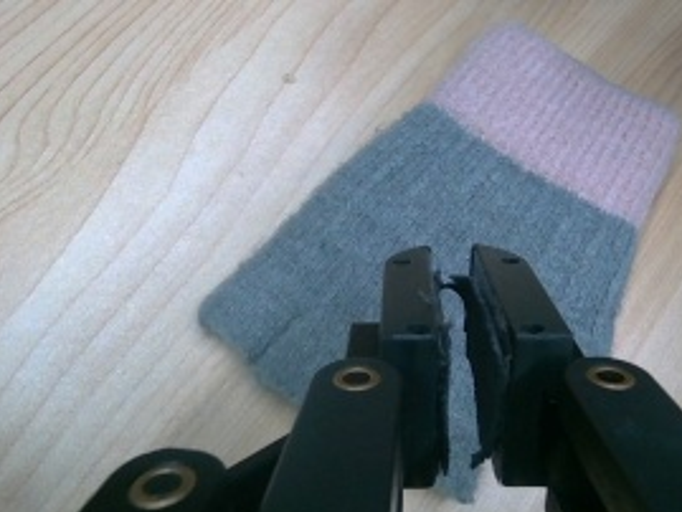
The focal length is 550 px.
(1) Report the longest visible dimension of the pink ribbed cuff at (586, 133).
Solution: around 9 cm
